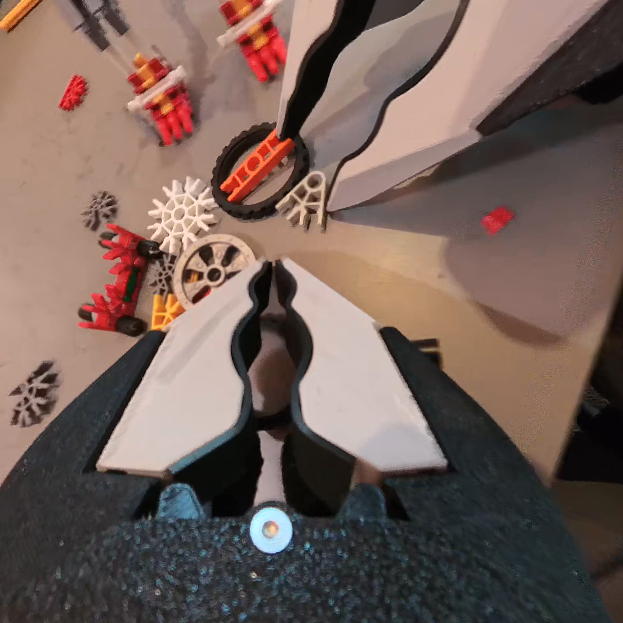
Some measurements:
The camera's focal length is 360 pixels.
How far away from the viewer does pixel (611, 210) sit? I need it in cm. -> 12.4 cm
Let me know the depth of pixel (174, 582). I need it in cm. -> 4.5 cm
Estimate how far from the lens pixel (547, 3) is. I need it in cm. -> 7.4 cm
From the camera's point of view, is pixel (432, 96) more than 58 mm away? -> yep
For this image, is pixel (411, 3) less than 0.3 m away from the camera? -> yep
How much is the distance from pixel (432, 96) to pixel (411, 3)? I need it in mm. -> 65 mm
